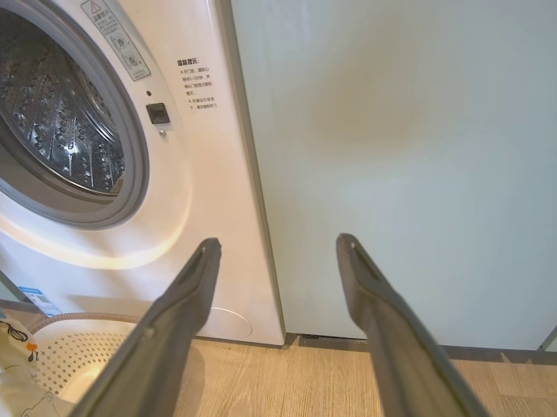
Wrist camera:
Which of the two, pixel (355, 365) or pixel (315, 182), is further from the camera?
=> pixel (355, 365)
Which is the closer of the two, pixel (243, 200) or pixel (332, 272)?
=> pixel (243, 200)
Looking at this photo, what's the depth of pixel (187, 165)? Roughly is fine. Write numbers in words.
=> thirty-four centimetres
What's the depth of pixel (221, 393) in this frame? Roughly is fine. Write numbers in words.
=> fifty-two centimetres
